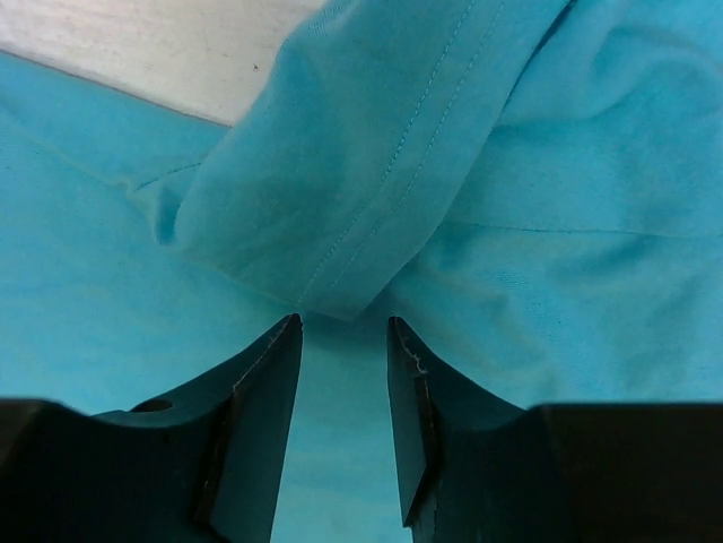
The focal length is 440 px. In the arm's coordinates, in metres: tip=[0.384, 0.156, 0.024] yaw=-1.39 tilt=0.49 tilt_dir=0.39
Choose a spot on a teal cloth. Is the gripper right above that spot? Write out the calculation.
Teal cloth: pixel (493, 172)
Going straight down, the gripper lands at: (343, 324)
Gap right in the image ≈ 0.043 m
Gap up in the image ≈ 0.053 m
Image right, in the arm's axes = (cos(yaw), sin(yaw)) = (cos(-1.39), sin(-1.39)) = (0.180, -0.984)
Image up, in the arm's axes = (-sin(yaw), cos(yaw)) = (0.984, 0.180)
Move = gap right · image right + gap up · image up = 0.043 · (0.180, -0.984) + 0.053 · (0.984, 0.180) = (0.060, -0.033) m
Target = tip + move = (0.384, 0.156) + (0.060, -0.033) = (0.444, 0.123) m
Distance to move = √(0.060² + (-0.033)²) = 0.068 m
Lined up (within 0.02 m)? 0.068 ≥ 0.02, so no
